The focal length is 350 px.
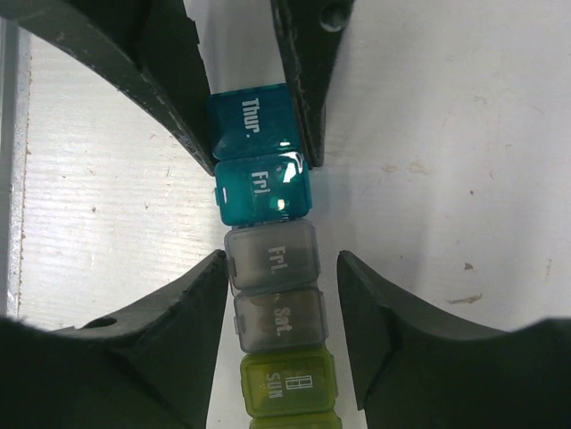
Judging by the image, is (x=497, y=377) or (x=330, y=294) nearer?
(x=497, y=377)

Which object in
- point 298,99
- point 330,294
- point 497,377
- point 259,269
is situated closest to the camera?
point 497,377

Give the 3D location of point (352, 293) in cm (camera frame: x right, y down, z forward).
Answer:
(2.3, 2.6, 11.9)

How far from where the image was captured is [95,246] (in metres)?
0.182

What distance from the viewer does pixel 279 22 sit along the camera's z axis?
91 mm

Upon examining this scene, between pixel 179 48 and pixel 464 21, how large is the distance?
12.9 cm

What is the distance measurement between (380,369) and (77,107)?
0.187 m

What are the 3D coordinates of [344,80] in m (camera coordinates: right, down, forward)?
(0.028, -0.065, 0.165)

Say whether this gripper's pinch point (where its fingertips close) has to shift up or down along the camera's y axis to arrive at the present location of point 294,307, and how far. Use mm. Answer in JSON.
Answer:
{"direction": "down", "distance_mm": 21}

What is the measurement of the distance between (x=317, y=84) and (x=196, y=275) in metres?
0.072

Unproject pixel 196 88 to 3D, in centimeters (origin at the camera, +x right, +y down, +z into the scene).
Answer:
(-3.8, -5.4, 14.4)

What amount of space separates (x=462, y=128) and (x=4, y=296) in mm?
256

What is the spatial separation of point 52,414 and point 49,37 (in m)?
0.092

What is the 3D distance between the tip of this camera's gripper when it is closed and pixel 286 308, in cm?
2.2

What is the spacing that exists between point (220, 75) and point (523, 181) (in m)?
0.153

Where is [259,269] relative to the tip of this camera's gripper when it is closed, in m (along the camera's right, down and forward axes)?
(-0.010, 0.005, 0.000)

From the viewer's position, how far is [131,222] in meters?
0.180

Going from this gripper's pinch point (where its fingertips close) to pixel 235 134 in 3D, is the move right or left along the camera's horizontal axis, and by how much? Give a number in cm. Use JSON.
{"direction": "left", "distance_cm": 2.0}

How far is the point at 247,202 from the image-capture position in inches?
5.78

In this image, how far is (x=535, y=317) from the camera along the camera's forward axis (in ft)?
0.538

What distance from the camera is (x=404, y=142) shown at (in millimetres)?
165

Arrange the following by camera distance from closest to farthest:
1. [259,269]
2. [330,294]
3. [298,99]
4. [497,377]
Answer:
[497,377], [298,99], [259,269], [330,294]

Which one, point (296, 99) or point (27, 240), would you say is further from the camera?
point (27, 240)

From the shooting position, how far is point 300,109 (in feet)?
0.401

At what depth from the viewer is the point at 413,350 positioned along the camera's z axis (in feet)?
0.208

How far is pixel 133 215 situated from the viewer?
0.179 meters
